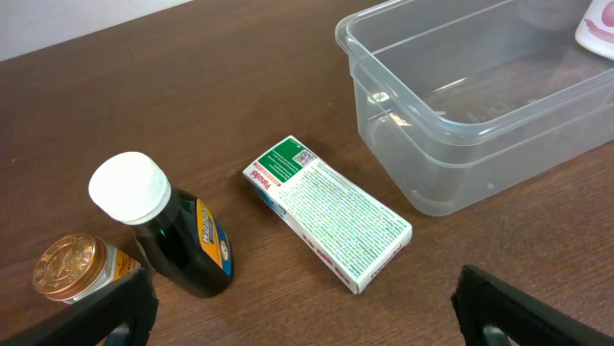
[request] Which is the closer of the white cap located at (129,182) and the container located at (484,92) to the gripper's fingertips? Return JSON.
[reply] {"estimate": "white cap"}
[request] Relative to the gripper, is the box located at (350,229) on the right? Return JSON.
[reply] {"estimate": true}
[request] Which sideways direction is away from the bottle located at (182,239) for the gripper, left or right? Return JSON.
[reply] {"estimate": "right"}
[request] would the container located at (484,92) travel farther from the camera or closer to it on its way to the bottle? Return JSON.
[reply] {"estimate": "closer"}
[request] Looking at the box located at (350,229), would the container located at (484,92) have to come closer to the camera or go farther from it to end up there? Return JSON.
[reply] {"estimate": "closer"}
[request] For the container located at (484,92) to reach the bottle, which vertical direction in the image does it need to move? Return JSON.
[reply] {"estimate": "down"}
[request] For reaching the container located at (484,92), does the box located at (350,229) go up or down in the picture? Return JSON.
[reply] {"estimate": "up"}
